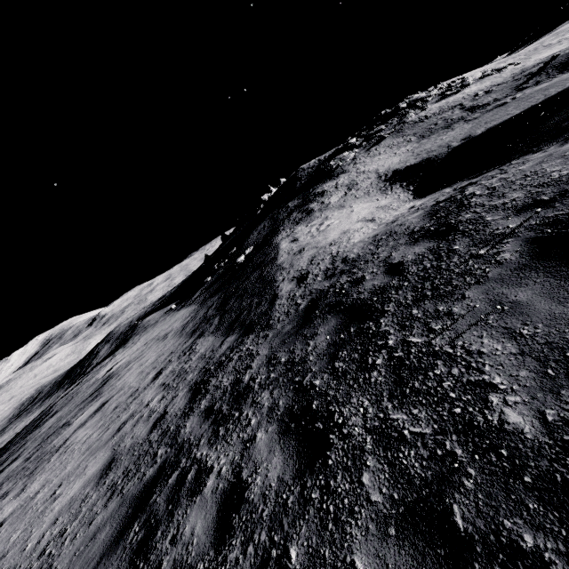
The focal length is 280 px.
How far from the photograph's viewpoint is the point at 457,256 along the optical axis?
13.1 ft

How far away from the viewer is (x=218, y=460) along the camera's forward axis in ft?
11.9

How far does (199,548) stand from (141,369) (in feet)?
36.0

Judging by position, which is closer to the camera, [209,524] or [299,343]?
[209,524]

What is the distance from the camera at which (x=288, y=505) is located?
7.91 feet

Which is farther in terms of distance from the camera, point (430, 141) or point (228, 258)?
point (228, 258)

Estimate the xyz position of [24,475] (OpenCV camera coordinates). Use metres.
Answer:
(-7.63, 5.60, 8.35)

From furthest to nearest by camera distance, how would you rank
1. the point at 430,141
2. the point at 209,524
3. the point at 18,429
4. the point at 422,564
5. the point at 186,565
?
the point at 18,429 > the point at 430,141 > the point at 209,524 > the point at 186,565 > the point at 422,564

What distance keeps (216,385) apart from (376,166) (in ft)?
64.1

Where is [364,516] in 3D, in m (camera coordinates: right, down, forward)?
(0.55, 1.58, 1.94)

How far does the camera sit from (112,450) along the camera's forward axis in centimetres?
634

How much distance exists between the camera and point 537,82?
15.3 m

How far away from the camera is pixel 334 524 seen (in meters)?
2.03

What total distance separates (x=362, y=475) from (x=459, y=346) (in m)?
1.42

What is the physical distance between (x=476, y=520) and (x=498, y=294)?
2.07m

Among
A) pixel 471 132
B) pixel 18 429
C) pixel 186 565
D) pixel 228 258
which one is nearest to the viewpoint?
pixel 186 565

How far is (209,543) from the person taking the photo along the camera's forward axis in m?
2.61

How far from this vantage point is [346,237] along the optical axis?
9617 mm

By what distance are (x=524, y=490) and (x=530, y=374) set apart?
80cm

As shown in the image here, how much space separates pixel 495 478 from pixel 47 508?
7.93 m

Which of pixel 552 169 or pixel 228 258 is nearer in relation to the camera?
pixel 552 169

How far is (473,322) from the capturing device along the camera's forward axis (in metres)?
2.76

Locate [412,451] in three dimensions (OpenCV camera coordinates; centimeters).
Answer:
(95, 123, 210)
